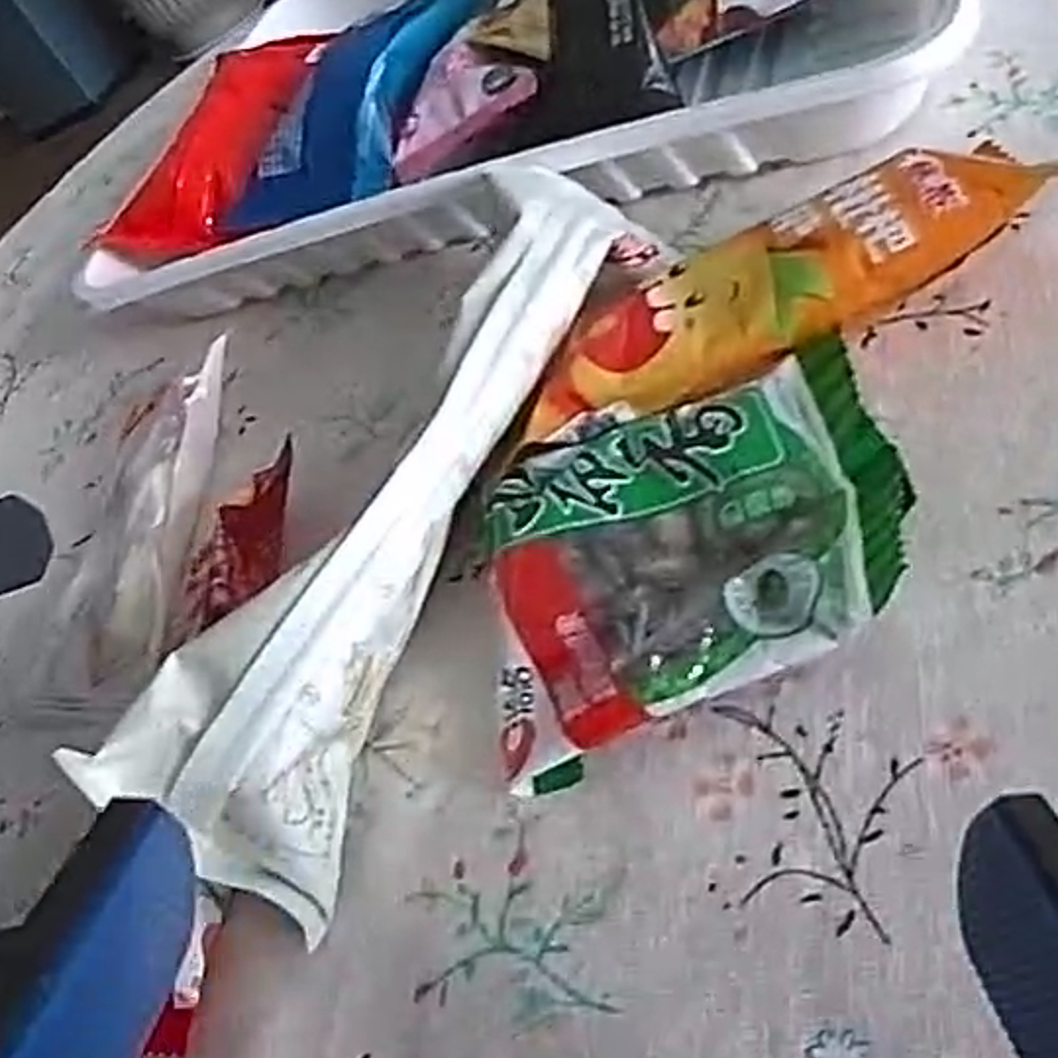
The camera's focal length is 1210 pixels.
[request] In a y-up frame laid over the photo, is the y component of the offset vector from the orange packet seen at (x=821, y=271) toward the long white packet seen at (x=354, y=585) negative or positive?
[reply] negative
[request] Does nudging the green packet seen at (x=705, y=548) on its right side, as the camera sees it, move it farther or closer, relative to the long white packet seen at (x=354, y=585)?
[reply] closer
[request] Which side of the green packet seen at (x=705, y=548), left or right in the camera view, faces away from the long white packet seen at (x=354, y=585)?
[reply] right
